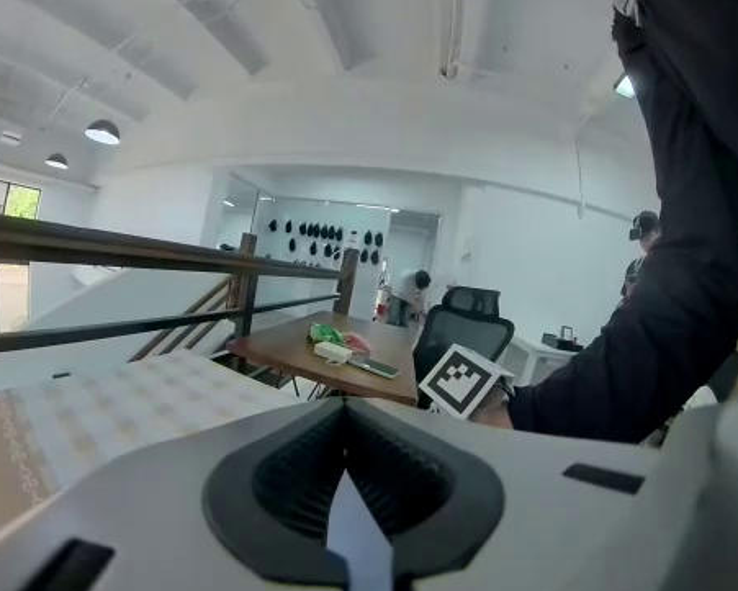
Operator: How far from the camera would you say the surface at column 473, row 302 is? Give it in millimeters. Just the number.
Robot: 1397
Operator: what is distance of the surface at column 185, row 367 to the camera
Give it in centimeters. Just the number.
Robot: 46.2
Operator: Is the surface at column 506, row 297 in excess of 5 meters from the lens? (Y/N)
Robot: N
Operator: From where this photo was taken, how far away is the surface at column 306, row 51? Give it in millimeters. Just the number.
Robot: 2187
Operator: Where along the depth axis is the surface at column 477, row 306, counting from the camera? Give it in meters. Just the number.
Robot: 1.379
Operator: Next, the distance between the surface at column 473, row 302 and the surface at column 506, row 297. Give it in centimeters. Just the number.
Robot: 123.2
